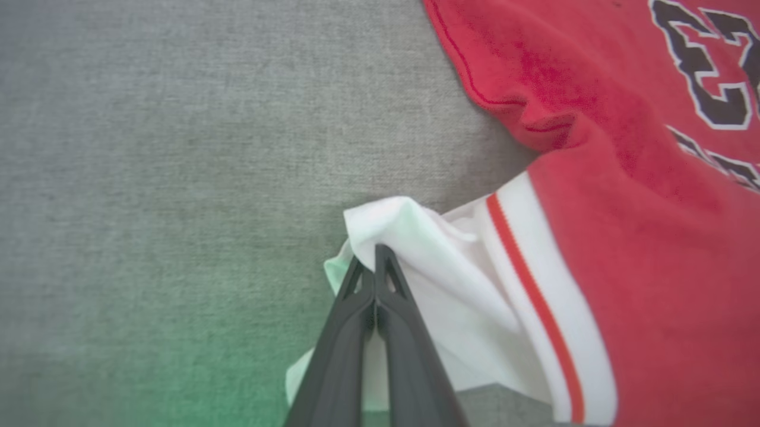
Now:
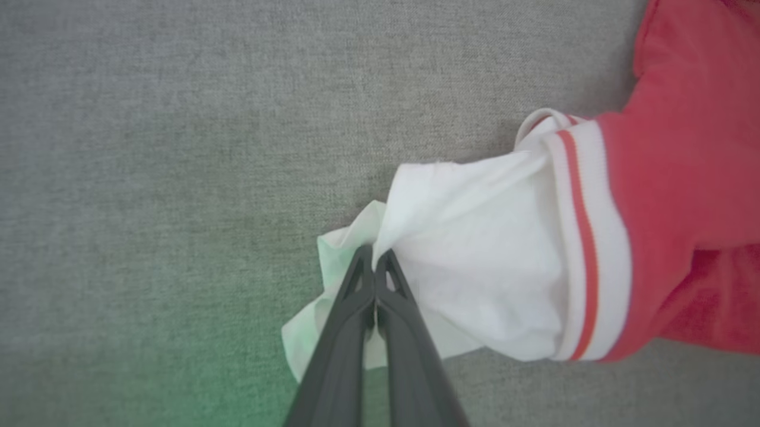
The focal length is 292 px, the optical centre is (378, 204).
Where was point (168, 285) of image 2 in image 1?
[227, 302]
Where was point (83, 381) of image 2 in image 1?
[128, 397]
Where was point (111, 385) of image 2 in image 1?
[159, 405]
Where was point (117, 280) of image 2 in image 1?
[173, 293]
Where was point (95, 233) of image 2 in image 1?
[153, 241]
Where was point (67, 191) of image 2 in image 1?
[126, 194]
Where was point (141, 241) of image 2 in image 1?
[201, 253]
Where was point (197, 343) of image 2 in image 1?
[253, 366]
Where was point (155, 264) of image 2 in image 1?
[215, 279]
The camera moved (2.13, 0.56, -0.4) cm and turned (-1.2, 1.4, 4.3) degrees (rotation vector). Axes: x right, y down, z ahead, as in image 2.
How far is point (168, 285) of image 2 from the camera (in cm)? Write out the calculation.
In image 1: (227, 302)
Lens distortion: small
Corrected for the turn = (227, 302) rotated by (1.2, -1.4, -4.3) degrees = (227, 308)
Parallax in x = 227 - 168 = 59 px
Pixels from centre = 227 - 378 = -151 px
Depth = (focal length × move right - pixels from centre × move ahead) / parallax = (292 × 2.13 - (-151) × (-0.4)) / 59 = (621.96 - 60.4) / 59 = 561.56 / 59 = 9.5 cm
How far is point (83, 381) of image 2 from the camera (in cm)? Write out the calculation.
In image 1: (128, 397)
Lens distortion: too large to triangulate
Depth by eye ≈ 8.5 cm
